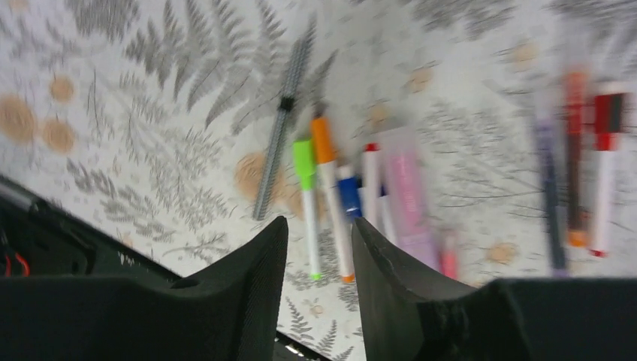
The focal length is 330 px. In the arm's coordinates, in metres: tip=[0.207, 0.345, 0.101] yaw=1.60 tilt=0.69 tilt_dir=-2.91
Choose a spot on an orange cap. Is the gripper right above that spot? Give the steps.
Orange cap: pixel (324, 150)
Where the gripper would land: (340, 187)
Offset right in the image ≈ -0.011 m
Offset up in the image ≈ 0.025 m
Image right, in the arm's axes = (cos(yaw), sin(yaw)) = (cos(1.60), sin(1.60)) = (-0.029, 1.000)
Image up, in the arm's axes = (-sin(yaw), cos(yaw)) = (-1.000, -0.029)
Move = offset right × image right + offset up × image up = -0.011 × (-0.029, 1.000) + 0.025 × (-1.000, -0.029) = (-0.025, -0.012) m
Target = tip + move = (0.207, 0.345) + (-0.025, -0.012) = (0.182, 0.333) m
Distance to move = √((-0.025)² + (-0.012)²) = 0.028 m
Lined up (within 0.02 m)? 0.028 ≥ 0.02, so no
